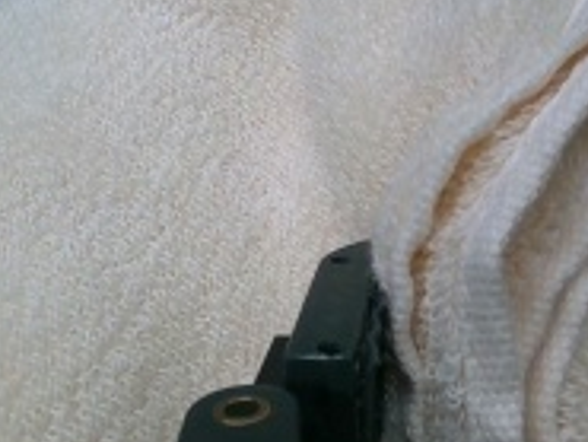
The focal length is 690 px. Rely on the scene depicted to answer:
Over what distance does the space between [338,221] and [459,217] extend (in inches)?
0.96

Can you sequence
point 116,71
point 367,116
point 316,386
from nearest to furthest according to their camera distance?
point 316,386 → point 367,116 → point 116,71

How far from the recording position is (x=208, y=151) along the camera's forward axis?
0.353 ft

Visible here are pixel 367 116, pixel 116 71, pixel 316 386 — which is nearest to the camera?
pixel 316 386

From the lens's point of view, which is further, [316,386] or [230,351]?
[230,351]

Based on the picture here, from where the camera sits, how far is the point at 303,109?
0.335ft

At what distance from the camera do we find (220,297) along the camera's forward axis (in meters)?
0.10

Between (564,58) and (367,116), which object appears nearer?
(564,58)

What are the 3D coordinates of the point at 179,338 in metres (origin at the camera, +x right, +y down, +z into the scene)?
(-0.015, 0.016, 0.097)

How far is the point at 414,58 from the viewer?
0.09m

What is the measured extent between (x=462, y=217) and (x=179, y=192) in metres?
0.05

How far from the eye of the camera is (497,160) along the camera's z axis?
0.239 feet

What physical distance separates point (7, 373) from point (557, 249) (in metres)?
0.07

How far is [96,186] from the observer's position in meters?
0.11

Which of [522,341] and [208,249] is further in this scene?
[208,249]

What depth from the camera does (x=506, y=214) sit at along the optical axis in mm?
69

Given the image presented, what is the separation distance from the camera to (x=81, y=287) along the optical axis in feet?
0.34

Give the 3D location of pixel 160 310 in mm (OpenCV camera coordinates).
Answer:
(-18, 12, 99)

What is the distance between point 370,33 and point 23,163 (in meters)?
0.06

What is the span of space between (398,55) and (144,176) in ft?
0.14

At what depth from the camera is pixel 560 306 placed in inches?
2.80

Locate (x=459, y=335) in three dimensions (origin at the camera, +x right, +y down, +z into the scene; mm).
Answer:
(17, 12, 69)

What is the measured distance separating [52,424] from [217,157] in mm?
42
